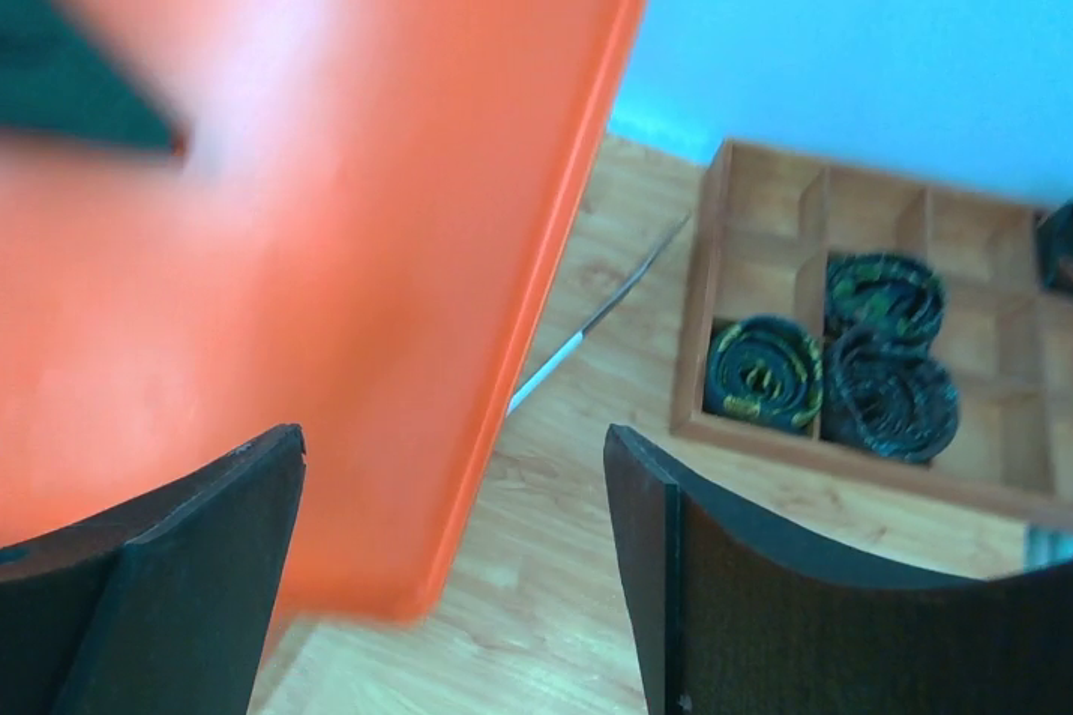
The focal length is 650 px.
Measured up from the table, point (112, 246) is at 0.304 m.
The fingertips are 0.332 m off the table.
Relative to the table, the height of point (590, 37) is 0.324 m.
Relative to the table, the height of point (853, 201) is 0.026 m.
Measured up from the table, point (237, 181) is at 0.312 m.
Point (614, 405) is 0.000 m above the table.
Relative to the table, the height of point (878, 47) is 0.136 m.
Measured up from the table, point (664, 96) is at 0.036 m.
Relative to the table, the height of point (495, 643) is 0.000 m.
